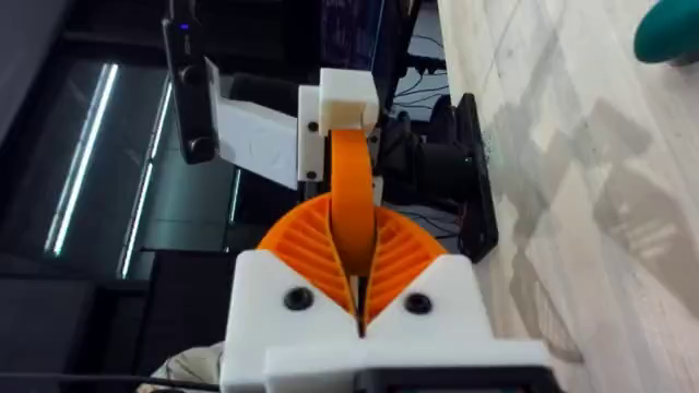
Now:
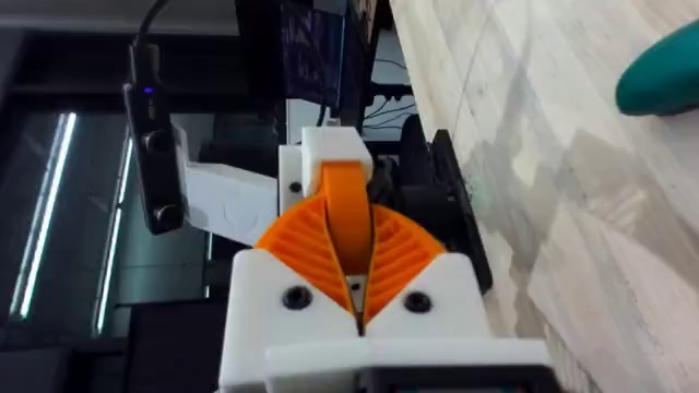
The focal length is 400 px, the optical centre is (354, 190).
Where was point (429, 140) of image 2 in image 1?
[455, 104]
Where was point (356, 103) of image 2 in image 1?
[388, 71]
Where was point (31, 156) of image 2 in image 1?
[73, 104]
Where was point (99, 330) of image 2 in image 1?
[124, 273]
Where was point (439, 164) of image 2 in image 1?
[461, 128]
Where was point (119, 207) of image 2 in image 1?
[151, 162]
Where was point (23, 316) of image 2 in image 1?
[56, 253]
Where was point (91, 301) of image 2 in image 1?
[119, 248]
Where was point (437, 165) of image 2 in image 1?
[459, 129]
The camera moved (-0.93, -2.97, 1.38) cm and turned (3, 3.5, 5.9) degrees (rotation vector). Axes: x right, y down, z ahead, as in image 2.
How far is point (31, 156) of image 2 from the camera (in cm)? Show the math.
Match in image 1: (73, 104)
Lens distortion: small
Corrected for the turn = (73, 104) rotated by (-3, -3.5, -5.9) degrees = (31, 154)
Shift in y = 154 - 156 = -2 px, too small to triangulate
Depth by eye ≈ 276.1 cm
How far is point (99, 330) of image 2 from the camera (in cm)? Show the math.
Match in image 1: (124, 273)
Lens distortion: small
Corrected for the turn = (124, 273) rotated by (-3, -3.5, -5.9) degrees = (98, 325)
Shift in y = 325 - 330 = -5 px, too small to triangulate
Depth by eye ≈ 282.4 cm
